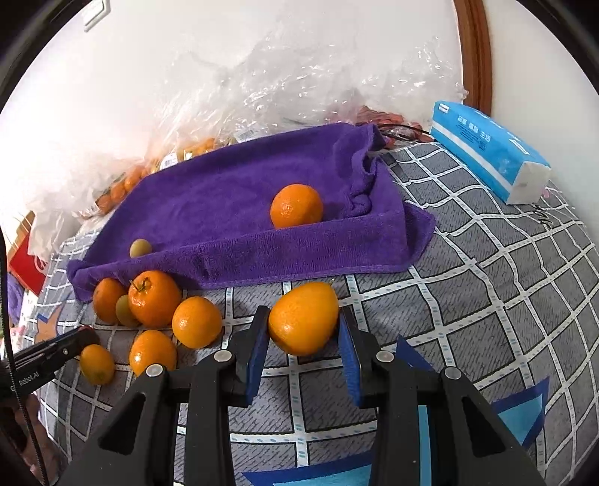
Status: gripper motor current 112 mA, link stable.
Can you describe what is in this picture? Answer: A black gripper holds a piece of fruit above a patterned cloth, with more fruit, a towel, clear plastic bags and a box around it.
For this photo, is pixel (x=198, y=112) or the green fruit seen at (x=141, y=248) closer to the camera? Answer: The green fruit seen at (x=141, y=248)
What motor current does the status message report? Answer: The gripper motor current is 112 mA.
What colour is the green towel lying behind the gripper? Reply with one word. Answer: Purple
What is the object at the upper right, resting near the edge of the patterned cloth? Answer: It is a blue and white box.
